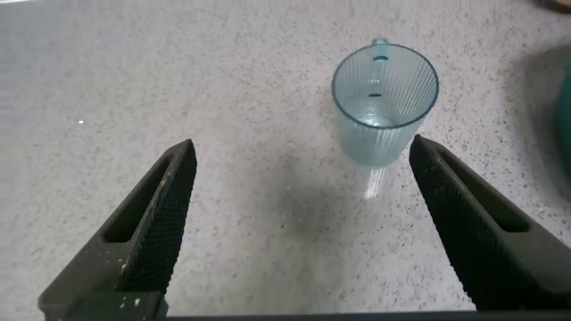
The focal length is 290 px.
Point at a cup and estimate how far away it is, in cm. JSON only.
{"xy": [385, 77], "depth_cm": 29.0}
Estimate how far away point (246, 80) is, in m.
0.405
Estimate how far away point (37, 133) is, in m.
0.448
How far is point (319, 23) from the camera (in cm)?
42.0
